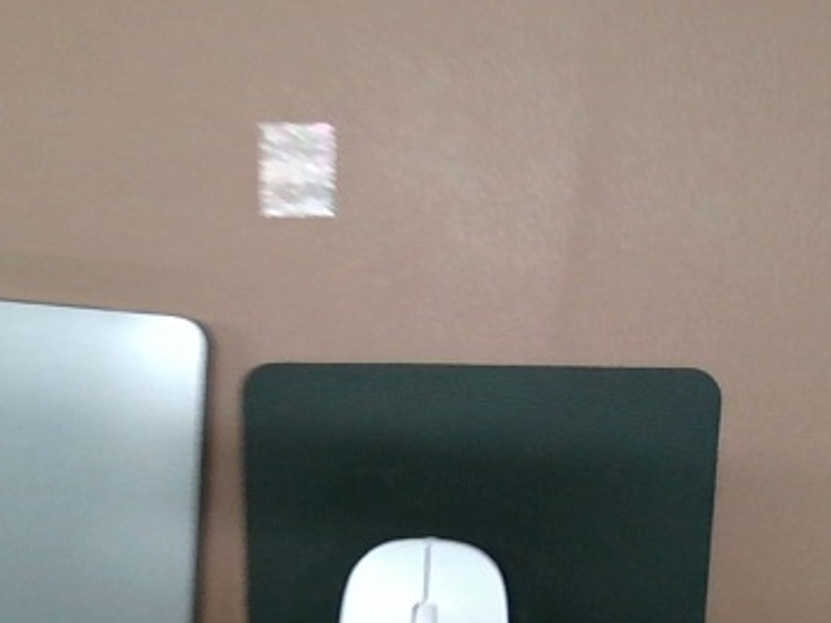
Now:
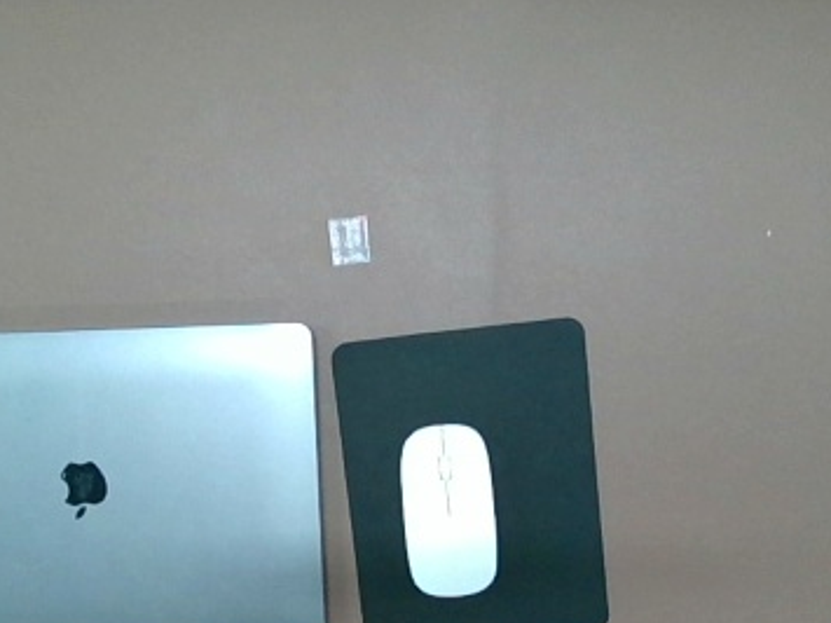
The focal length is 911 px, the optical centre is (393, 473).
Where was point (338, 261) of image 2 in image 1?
[271, 207]
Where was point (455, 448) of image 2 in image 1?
[447, 592]
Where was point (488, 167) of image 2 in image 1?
[580, 57]
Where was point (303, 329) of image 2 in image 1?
[190, 329]
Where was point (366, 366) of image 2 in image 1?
[303, 411]
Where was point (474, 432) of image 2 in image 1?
[486, 561]
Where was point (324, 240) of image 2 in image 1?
[249, 163]
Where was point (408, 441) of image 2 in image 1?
[363, 563]
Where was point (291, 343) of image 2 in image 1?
[165, 353]
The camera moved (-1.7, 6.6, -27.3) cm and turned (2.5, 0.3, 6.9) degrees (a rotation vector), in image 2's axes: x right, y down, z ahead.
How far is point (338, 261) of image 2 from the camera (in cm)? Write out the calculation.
In image 1: (271, 207)
Lens distortion: small
Without the rotation = (271, 207) rotated by (-2.5, -0.3, -6.9) degrees = (239, 266)
Parallax in x = 239 - 338 = -99 px
Pixels from centre = 239 - 393 = -154 px
Depth = (focal length * move right - pixels from centre * move ahead) / parallax = (911 * (-1.7) - (-154) * (-27.3)) / (-99) = (-1548.7 - 4204.2) / (-99) = -5752.9 / (-99) = 58.1 cm
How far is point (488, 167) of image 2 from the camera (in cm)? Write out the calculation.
In image 1: (580, 57)
Lens distortion: small
Without the rotation = (580, 57) rotated by (-2.5, -0.3, -6.9) degrees = (524, 86)
Parallax in y = 86 - 167 = -81 px
Pixels from centre = 86 - 473 = -387 px
Depth = (focal length * move down - pixels from centre * move ahead) / parallax = (911 * 6.6 - (-387) * (-27.3)) / (-81) = (6012.6 - 10565.1) / (-81) = -4552.5 / (-81) = 56.2 cm
